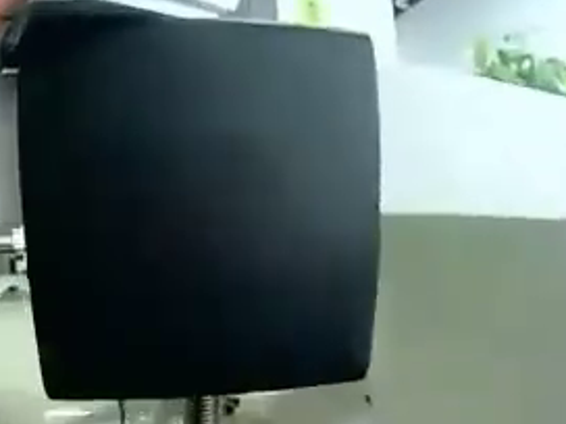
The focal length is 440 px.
<question>Is point (379, 161) more in the foreground than point (333, 1)? Return a boolean.</question>
<answer>True</answer>
<question>What distance is the black rectangular clamp fixture at (194, 208) from the camera at (m)? Round it.</question>
<answer>0.06 m</answer>
<question>Please report the distance between the lens and point (371, 19). I need it in m. Round it.</question>
<answer>2.98 m</answer>
